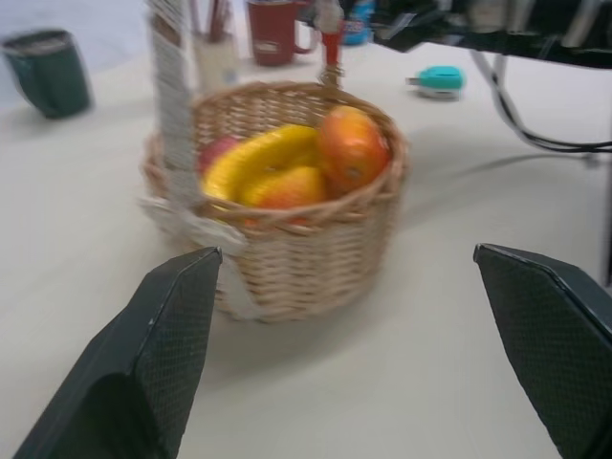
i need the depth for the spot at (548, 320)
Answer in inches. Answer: 2.8 inches or so.
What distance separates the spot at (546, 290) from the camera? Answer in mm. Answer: 72 millimetres or so.
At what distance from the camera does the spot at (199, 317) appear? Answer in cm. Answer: 8.2 centimetres from the camera.
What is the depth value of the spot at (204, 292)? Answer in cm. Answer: 8.6 centimetres or so.
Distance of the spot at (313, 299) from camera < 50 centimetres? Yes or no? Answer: yes
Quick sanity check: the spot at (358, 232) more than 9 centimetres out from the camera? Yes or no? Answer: yes
